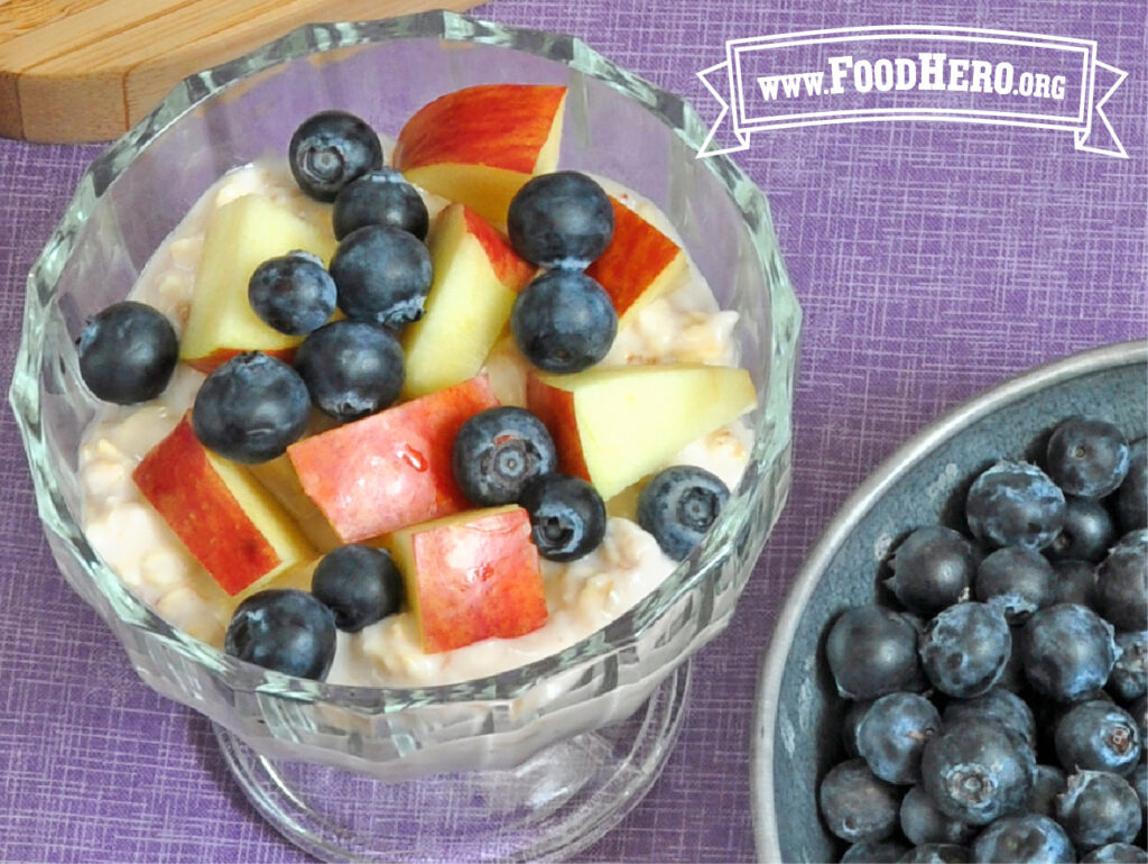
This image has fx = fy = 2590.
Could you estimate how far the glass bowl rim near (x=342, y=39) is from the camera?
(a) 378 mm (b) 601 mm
a
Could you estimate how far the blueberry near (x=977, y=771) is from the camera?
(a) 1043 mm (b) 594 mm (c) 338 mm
c
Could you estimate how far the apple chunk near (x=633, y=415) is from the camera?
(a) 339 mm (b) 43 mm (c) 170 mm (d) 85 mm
a
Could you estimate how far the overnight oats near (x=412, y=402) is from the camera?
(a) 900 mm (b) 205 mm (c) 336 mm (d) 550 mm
c
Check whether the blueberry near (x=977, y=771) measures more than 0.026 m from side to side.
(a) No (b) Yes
a
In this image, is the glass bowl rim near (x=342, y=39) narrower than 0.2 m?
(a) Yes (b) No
a
